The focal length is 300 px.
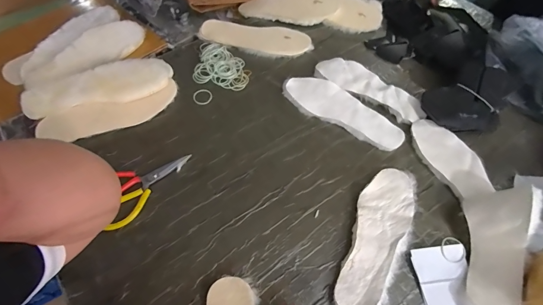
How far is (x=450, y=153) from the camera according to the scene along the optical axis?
1.945 ft

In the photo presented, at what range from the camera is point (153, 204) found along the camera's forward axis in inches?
20.44

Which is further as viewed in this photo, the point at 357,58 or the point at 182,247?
the point at 357,58

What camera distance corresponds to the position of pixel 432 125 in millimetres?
625

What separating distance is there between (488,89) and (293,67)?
418 mm

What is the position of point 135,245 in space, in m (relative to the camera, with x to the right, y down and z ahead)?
(-0.220, 0.150, 0.480)

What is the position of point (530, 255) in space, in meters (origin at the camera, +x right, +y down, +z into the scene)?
(0.395, 0.158, 0.454)

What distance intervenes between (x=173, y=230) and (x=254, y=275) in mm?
154

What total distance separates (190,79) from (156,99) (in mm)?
103

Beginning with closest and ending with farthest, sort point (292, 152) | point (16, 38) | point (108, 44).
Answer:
point (292, 152) → point (108, 44) → point (16, 38)

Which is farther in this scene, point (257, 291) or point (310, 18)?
point (310, 18)

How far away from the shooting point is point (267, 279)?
46.7cm

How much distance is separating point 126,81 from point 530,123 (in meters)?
0.869

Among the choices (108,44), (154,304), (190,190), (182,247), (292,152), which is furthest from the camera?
(108,44)

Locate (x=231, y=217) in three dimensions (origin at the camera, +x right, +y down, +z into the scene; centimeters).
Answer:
(-7.0, 11.4, 52.0)

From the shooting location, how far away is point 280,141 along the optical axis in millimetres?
614

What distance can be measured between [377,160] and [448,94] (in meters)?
0.220

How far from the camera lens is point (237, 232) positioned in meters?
0.506

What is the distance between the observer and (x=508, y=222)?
18.01 inches

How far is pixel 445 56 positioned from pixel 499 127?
19.6 centimetres

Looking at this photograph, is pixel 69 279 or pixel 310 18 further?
pixel 310 18

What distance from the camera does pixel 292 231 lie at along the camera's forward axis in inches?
20.12

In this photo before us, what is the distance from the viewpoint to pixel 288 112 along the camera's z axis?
2.153 ft
